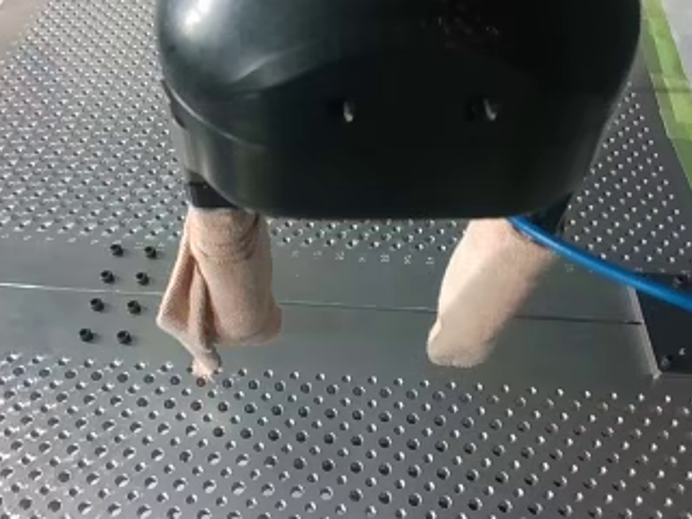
deeper of pixel [241, 407] and pixel [619, 130]	pixel [619, 130]
sensor-to-pixel [459, 450] distance	47.4cm
measured depth of pixel [675, 383]	51.6cm
depth reading for pixel [63, 396]	48.9cm
pixel [569, 357] range from camera	53.1cm
